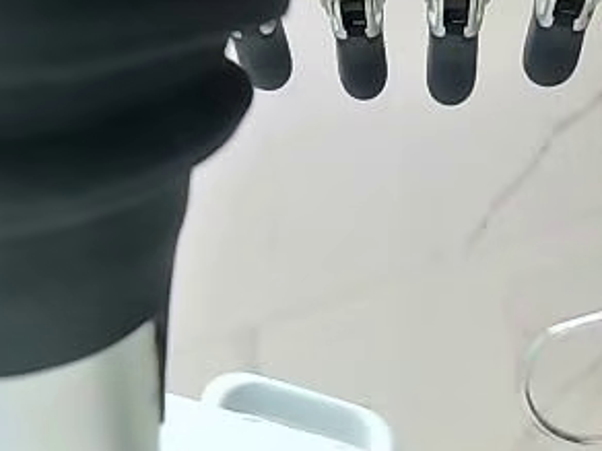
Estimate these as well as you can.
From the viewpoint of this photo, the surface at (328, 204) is 0.93 meters away.
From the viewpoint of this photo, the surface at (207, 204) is 0.95 meters away.
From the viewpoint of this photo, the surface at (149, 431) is 0.08 meters away.
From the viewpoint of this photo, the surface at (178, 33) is 0.06 meters away.
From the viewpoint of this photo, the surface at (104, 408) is 0.07 meters away.
